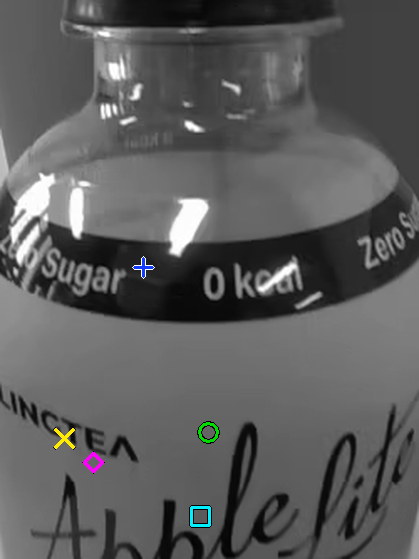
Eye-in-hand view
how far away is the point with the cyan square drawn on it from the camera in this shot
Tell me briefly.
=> Roughly 2.8 in.
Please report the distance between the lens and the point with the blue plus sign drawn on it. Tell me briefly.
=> Around 2.5 in.
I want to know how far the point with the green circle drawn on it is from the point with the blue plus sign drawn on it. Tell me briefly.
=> Roughly 0.7 in in a straight line.
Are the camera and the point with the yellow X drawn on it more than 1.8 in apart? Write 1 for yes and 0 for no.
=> 1
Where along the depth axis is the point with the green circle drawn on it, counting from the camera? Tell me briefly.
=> 2.5 in.
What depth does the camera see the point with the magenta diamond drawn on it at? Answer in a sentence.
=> It's 2.7 in away.
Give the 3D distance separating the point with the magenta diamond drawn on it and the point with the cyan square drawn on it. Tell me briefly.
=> ~0.5 in
